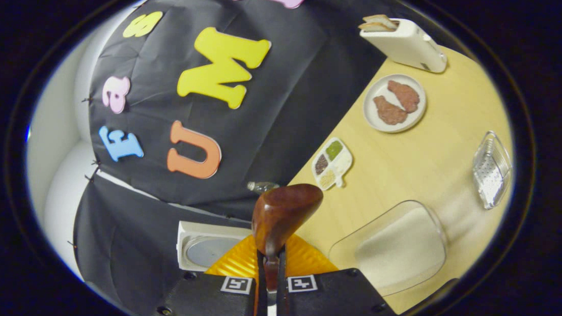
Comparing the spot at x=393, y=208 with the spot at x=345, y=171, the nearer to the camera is the spot at x=393, y=208.
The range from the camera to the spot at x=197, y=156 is 0.725m.
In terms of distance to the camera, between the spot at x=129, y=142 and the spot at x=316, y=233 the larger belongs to the spot at x=129, y=142.
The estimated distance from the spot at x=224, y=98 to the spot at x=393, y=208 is 0.694m.
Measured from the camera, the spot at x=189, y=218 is 0.854m away.
